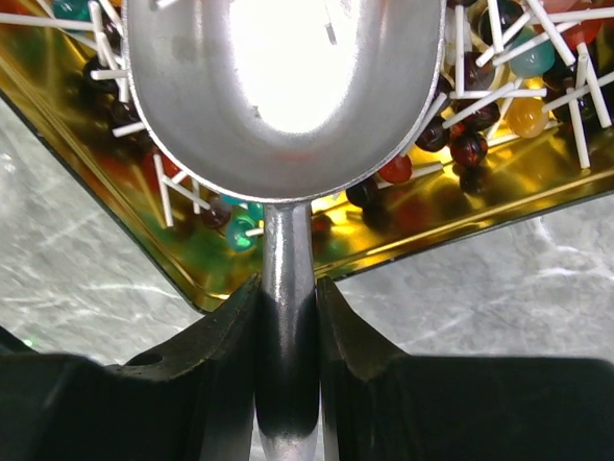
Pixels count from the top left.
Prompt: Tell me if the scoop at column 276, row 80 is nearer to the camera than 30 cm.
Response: yes

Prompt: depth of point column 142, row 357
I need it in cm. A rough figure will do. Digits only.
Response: 8

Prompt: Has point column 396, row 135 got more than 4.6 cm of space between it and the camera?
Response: yes

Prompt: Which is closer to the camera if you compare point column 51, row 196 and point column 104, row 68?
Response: point column 104, row 68

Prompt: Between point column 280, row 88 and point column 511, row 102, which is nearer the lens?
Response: point column 280, row 88

